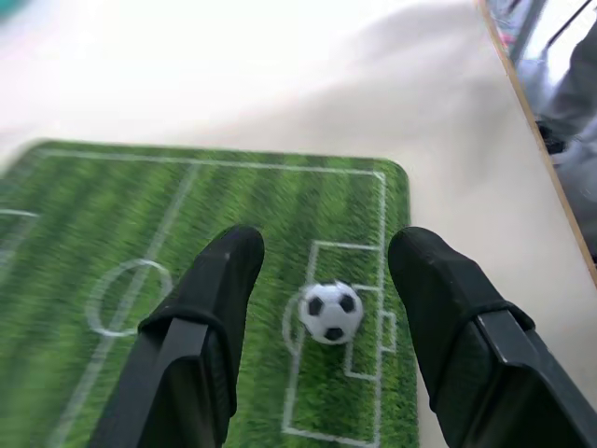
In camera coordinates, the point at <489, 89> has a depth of 9.7 in.
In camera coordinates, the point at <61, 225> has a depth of 8.0 in.
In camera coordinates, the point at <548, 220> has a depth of 6.7 in.
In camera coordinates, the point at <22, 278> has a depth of 7.1 in.
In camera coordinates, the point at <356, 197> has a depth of 7.5 in.
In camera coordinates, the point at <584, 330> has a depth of 5.3 in.
